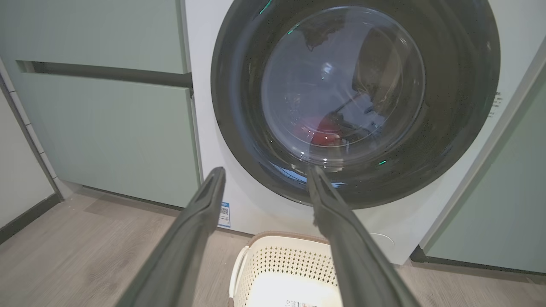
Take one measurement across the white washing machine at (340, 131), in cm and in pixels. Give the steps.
Physical size ≈ 60.7 cm
Endpoints: (197, 131), (491, 131)
Size in pixels = 491 - 197 = 294 px
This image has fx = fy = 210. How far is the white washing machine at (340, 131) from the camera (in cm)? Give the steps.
Distance = focal length × physical size / size in pixels = 210 × 60.7 / 294 = 43.4 cm
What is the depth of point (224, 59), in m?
0.382
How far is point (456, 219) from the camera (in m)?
0.493
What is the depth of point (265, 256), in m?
0.559
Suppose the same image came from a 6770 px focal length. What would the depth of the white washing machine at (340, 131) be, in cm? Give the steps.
Distance = focal length × physical size / size in pixels = 6770 × 60.7 / 294 = 1397.8 cm
